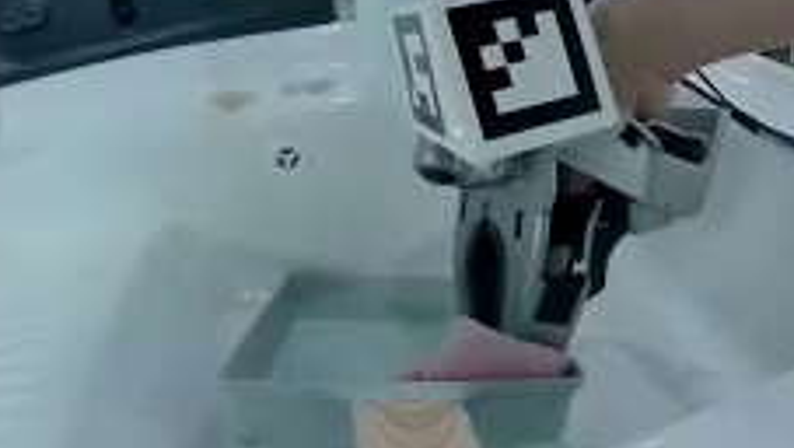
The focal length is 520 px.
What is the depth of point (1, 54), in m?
0.50
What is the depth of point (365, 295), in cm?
39.9
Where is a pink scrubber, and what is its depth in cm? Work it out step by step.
Pixel: (477, 351)
Endpoints: (435, 350), (564, 350)
Span in the image = 564 − 435 = 129 px
Real span ≈ 5.9 cm
Depth = focal length × real span / span in the image = 520 × 5.9 / 129 = 23.8 cm
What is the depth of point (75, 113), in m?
0.35
